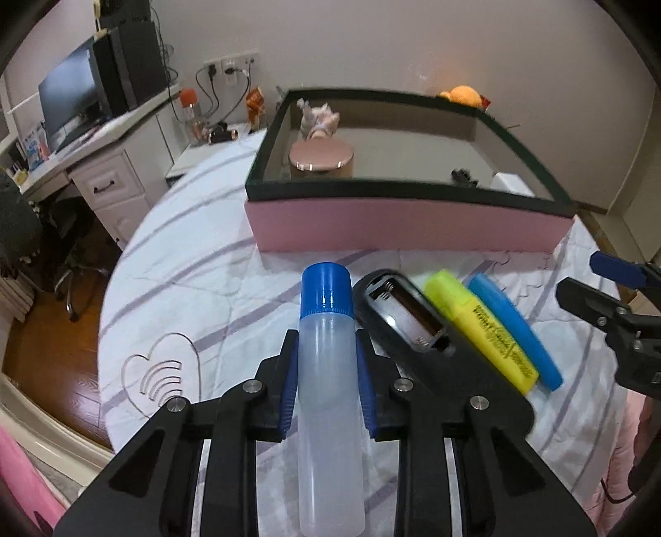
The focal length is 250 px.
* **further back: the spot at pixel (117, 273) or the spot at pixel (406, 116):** the spot at pixel (406, 116)
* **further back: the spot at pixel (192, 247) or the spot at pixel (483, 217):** the spot at pixel (192, 247)
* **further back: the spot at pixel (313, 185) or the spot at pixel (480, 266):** the spot at pixel (480, 266)
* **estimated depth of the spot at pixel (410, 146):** 27.3 centimeters
